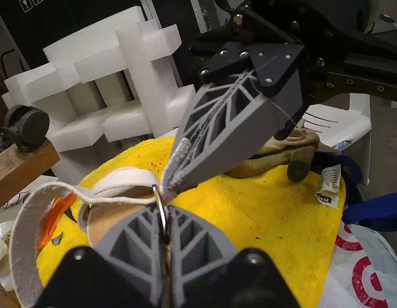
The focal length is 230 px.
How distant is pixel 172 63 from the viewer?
102.3 cm

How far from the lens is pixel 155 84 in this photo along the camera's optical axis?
804 millimetres

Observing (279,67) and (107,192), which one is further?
(107,192)

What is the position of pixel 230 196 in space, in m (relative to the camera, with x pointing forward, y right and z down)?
(0.237, 0.033, 0.043)

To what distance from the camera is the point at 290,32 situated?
12.3cm

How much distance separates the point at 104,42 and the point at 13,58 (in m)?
1.887

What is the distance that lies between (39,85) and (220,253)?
105.4cm

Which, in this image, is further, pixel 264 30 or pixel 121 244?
pixel 264 30

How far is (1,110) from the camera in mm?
2117

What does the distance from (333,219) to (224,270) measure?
16.2 centimetres

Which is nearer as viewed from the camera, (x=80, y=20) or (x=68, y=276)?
(x=68, y=276)

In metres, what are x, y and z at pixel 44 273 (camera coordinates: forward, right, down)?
(0.211, -0.158, 0.127)

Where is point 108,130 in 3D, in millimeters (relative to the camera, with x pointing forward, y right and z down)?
(948, -380, -101)

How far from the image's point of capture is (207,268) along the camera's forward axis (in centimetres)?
7.6

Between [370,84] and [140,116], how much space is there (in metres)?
0.850

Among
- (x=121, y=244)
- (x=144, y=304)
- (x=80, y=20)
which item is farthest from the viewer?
(x=80, y=20)

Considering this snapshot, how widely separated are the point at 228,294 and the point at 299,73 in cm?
10.5

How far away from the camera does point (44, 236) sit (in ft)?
0.922

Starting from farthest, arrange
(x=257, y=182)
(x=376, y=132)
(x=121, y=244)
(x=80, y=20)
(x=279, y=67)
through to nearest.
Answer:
(x=376, y=132) → (x=80, y=20) → (x=257, y=182) → (x=279, y=67) → (x=121, y=244)

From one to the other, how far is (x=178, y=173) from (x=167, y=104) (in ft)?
2.555

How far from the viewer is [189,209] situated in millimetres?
226

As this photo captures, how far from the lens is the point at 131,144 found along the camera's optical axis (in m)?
1.012

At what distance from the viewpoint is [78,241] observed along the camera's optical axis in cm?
23.7
